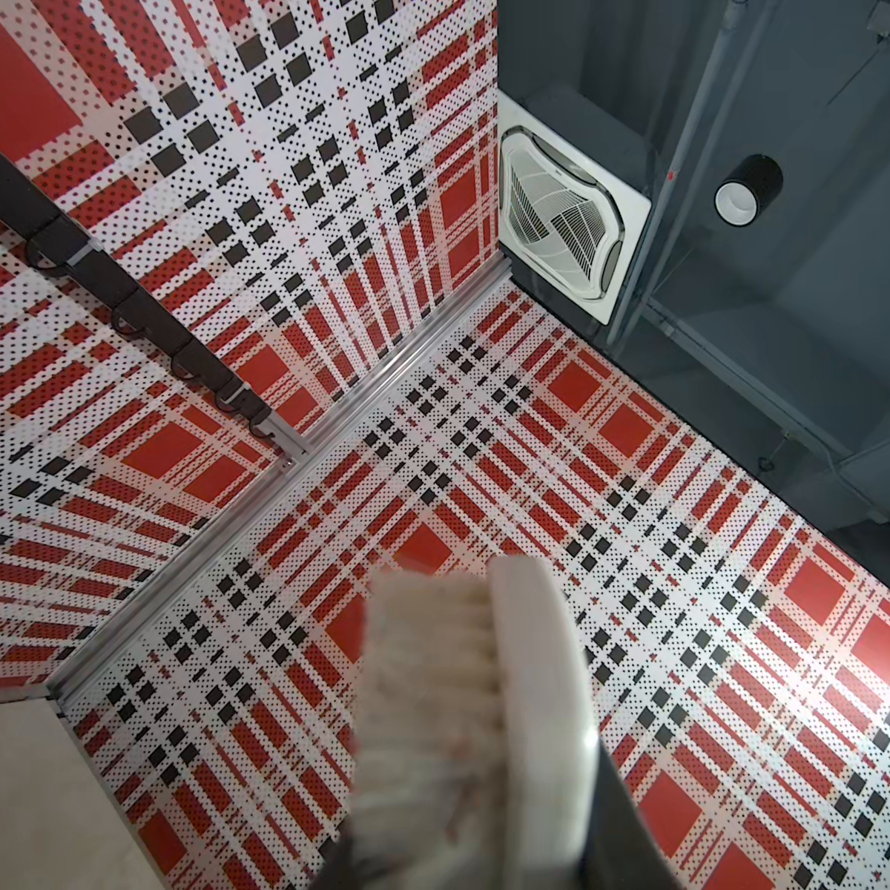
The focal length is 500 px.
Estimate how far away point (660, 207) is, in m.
2.240
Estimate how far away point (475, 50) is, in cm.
58.2
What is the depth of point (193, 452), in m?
0.664
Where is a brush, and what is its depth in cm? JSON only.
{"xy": [429, 765], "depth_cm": 6.2}
